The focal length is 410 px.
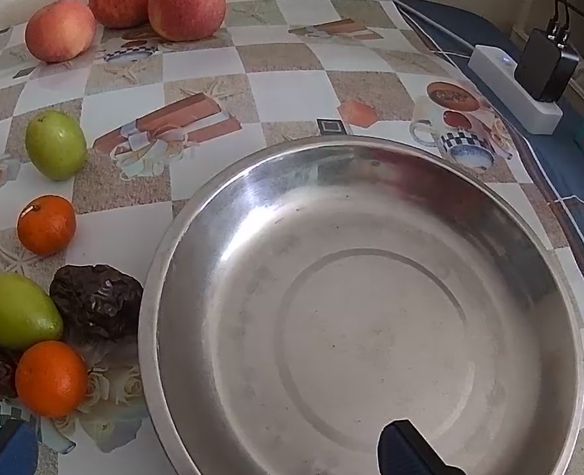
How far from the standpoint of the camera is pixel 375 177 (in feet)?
0.822

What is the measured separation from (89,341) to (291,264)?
0.384 feet

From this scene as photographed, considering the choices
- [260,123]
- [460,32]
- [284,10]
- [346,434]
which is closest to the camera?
[346,434]

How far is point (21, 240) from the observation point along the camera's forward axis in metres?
0.194

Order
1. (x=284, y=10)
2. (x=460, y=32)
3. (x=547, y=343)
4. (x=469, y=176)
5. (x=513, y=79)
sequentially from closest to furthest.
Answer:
(x=547, y=343)
(x=469, y=176)
(x=513, y=79)
(x=284, y=10)
(x=460, y=32)

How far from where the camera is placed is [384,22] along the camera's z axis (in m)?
0.432

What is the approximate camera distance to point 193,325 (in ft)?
0.609

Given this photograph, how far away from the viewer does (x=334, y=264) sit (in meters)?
0.229

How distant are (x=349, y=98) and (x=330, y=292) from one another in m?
0.172

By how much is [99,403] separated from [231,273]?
3.78 inches

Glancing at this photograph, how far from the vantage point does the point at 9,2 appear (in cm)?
37.9

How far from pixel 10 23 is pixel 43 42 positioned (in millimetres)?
197

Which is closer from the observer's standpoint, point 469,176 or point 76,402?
point 76,402

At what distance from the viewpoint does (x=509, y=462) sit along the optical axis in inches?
6.55

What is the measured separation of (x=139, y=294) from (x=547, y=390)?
225 mm

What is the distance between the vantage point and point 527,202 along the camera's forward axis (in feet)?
0.929

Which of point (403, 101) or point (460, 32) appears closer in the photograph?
point (403, 101)

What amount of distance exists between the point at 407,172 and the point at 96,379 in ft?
0.708

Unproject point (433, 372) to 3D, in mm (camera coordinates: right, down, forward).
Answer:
(78, 67, 199)

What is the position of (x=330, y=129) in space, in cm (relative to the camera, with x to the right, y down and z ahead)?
(3.0, -7.9, 29.3)

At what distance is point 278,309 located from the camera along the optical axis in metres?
0.208

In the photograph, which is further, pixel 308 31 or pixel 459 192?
pixel 308 31

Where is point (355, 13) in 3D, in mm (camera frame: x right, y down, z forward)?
(88, -269, 433)
